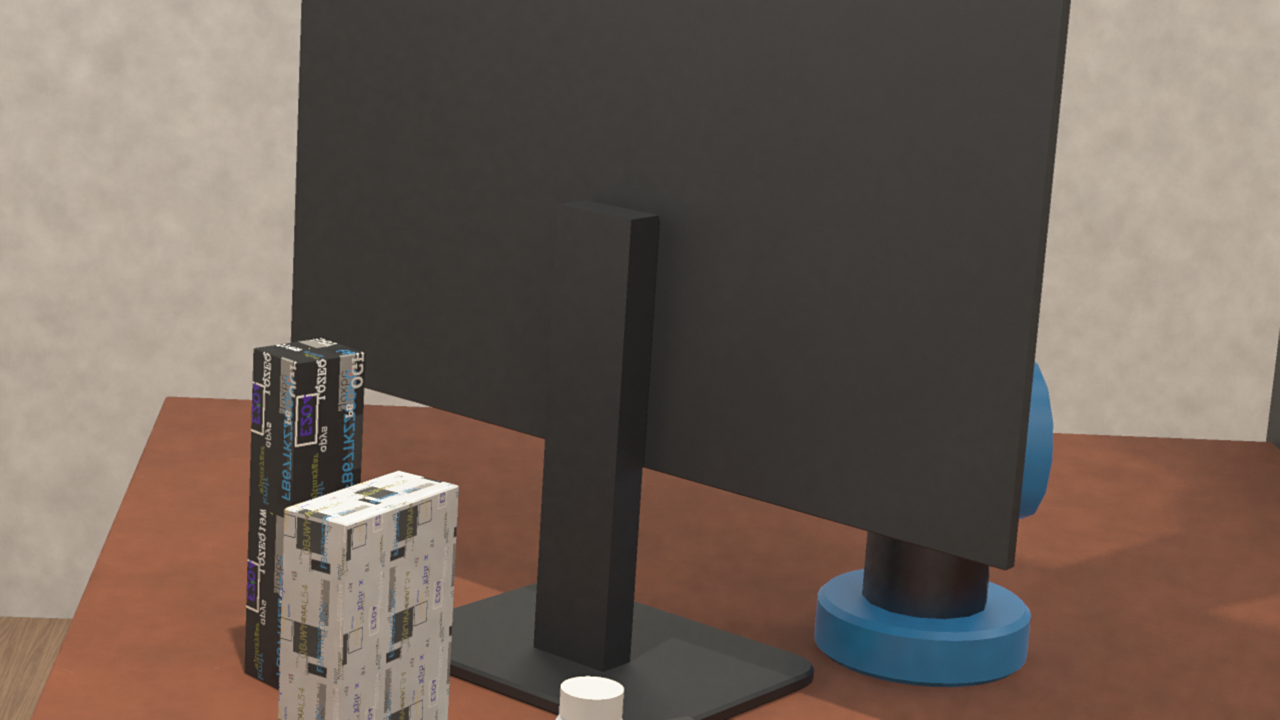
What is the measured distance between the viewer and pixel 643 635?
1574mm

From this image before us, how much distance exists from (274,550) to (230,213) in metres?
2.18

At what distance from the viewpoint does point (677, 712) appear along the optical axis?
145.1 centimetres

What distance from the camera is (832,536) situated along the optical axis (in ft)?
6.02

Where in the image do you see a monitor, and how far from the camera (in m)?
(689,280), 1.458 m

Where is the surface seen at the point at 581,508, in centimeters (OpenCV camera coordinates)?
(-3.4, 8.7, 150.0)

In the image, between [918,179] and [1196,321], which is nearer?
[918,179]

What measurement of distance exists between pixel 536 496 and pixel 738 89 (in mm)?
546

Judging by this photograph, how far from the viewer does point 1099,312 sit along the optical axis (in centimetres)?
372.1

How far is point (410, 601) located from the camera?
4.161ft

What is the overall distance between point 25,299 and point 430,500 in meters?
2.45

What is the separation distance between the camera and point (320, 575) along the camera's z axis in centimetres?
122.6

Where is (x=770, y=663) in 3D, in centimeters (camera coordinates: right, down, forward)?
(7.8, 18.2, 153.9)

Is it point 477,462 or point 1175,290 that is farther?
point 1175,290

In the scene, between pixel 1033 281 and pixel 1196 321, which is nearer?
pixel 1033 281

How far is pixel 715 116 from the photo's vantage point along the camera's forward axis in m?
1.43

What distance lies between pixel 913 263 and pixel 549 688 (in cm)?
33.1

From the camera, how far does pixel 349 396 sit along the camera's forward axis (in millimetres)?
1455
